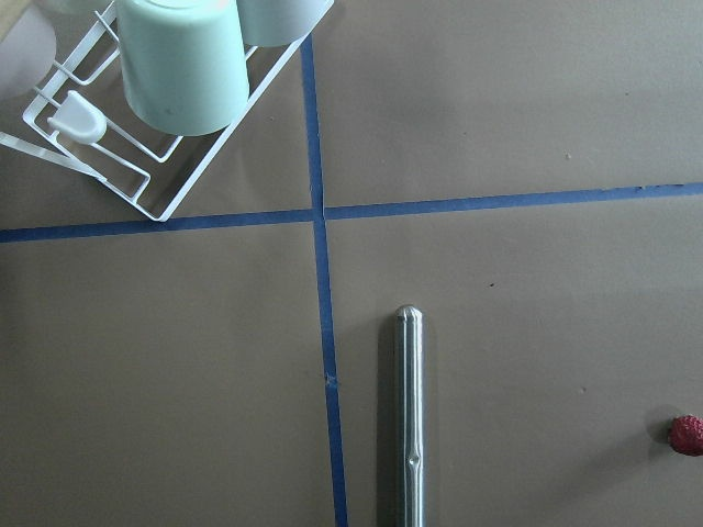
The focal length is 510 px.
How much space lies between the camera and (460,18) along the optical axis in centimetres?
40.9

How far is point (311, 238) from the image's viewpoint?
1.334ft

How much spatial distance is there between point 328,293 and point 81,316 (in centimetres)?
19.4

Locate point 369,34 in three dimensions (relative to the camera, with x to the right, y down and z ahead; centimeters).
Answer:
(1.4, -18.5, 40.7)

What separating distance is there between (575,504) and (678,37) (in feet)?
1.290

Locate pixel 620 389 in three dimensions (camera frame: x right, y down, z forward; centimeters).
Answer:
(22.0, 10.1, 41.9)

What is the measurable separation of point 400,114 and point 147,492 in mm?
361

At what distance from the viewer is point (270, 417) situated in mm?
407

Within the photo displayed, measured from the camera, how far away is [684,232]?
1.376ft

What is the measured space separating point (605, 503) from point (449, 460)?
136mm

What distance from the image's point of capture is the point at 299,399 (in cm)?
40.8

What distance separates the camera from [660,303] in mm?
419

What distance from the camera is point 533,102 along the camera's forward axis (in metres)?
0.413

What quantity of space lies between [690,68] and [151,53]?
0.416 metres

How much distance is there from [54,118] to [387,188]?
23.6 centimetres

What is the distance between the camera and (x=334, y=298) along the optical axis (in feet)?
1.338

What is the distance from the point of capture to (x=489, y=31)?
1.347 feet

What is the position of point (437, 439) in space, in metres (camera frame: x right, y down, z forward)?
(0.069, 0.140, 0.413)
